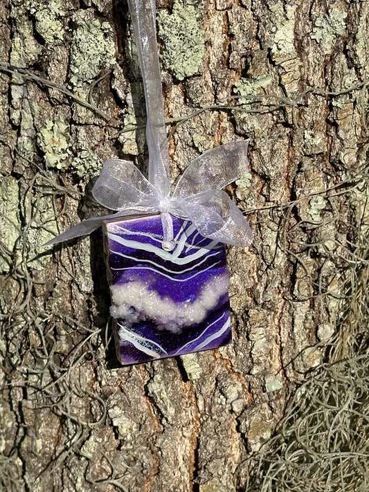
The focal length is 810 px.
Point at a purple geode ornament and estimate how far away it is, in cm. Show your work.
Pixel: (165, 289)
Edges: (139, 217), (189, 351)
Span in the image = sqrt((189 - 139)**2 + (351 - 217)**2) = 143 px
Physical span ~ 6.3 cm
Depth = focal length * physical span / span in the image = 810 * 6.3 / 143 = 35.7 cm
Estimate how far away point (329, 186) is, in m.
0.379
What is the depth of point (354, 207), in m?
0.386
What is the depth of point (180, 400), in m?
0.385
